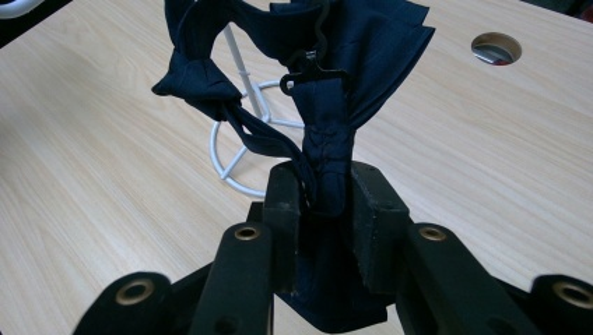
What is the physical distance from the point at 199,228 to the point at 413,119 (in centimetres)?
22.8

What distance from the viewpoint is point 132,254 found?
0.272 metres

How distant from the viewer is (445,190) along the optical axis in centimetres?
26.1

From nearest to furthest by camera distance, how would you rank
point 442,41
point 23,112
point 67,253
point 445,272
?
point 445,272 < point 67,253 < point 442,41 < point 23,112

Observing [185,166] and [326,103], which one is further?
[185,166]

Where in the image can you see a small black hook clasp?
(305, 71)

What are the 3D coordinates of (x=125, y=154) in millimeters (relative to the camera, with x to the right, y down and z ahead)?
(-181, -15, 322)

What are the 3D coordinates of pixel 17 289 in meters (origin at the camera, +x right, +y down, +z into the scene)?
(-0.249, 0.109, 0.271)

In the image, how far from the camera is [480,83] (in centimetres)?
30.4

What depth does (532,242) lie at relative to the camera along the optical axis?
23.5cm

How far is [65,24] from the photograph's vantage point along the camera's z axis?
43.7 centimetres

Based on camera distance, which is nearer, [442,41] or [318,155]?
[318,155]

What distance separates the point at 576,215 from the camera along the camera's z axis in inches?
9.38

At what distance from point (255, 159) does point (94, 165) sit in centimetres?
17.6

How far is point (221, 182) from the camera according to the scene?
0.293m

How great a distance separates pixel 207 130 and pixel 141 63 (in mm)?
149

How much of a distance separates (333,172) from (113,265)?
0.869 feet

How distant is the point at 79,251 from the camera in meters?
0.280
